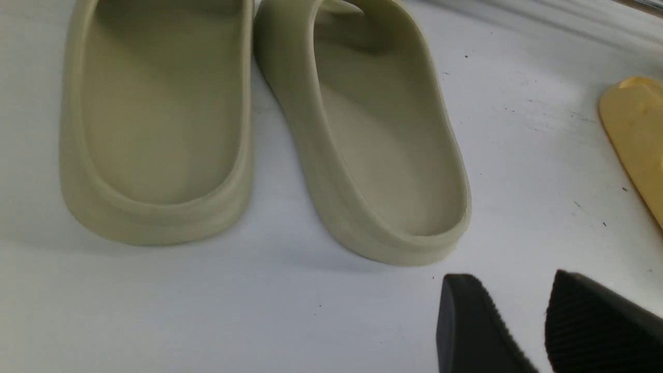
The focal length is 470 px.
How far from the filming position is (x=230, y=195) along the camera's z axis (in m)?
0.204

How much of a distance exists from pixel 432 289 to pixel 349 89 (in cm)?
13.8

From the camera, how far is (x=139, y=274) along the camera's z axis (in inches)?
7.66

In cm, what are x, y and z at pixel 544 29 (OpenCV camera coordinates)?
(22.9, -17.7, 51.2)

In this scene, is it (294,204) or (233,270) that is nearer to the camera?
(233,270)

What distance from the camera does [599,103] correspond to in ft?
1.417

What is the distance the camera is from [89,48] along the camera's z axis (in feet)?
0.737

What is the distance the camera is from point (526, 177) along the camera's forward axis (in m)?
0.327

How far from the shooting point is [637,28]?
623 millimetres

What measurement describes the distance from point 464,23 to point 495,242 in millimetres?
268

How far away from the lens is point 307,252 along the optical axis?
0.749 feet

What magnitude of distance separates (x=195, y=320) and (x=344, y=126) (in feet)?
0.472

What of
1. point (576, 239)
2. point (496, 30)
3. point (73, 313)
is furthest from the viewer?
point (496, 30)

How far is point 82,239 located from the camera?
0.197m

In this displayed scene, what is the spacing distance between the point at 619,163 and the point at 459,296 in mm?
352

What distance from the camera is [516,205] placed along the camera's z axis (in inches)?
11.95

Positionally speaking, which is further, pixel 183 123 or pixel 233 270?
pixel 183 123

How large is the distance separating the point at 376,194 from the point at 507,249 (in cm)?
8.7

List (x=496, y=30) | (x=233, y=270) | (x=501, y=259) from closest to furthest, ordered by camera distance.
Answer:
1. (x=233, y=270)
2. (x=501, y=259)
3. (x=496, y=30)

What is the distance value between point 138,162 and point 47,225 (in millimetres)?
45

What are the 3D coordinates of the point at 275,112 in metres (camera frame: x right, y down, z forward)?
(-0.035, -0.049, 0.286)

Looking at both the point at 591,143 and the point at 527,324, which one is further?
the point at 591,143

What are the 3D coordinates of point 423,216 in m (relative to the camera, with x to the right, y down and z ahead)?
(0.048, 0.013, 0.252)
